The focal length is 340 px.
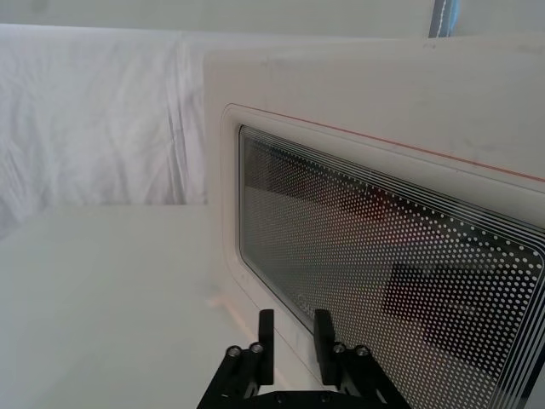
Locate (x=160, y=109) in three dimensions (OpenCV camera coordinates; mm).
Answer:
(-217, -182, 638)

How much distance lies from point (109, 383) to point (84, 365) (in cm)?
3.5

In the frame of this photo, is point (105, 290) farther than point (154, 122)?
No

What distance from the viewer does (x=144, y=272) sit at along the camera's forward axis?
0.438 meters

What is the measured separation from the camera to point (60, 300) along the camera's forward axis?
385 mm

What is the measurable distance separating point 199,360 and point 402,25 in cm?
90.3

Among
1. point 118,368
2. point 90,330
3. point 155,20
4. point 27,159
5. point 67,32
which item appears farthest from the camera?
point 155,20

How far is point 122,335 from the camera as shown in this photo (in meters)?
0.339

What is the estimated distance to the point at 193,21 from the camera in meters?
0.811

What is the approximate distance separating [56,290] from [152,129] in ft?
1.160

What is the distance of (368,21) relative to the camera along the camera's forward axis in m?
0.846

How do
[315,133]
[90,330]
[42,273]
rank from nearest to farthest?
[315,133] → [90,330] → [42,273]

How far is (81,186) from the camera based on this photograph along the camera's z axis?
67.4cm

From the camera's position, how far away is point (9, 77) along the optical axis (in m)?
0.594

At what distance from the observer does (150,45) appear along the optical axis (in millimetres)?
598

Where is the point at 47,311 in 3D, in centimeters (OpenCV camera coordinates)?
(-25.0, 11.6, 36.7)

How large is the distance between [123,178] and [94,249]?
230 mm

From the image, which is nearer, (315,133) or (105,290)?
(315,133)

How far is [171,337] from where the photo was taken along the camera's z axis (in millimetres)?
337

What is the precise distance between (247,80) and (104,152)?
20.30 inches

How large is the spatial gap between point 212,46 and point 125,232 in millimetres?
362

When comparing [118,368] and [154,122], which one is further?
[154,122]

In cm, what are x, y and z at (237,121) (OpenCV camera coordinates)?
(-3.1, -6.8, 27.4)
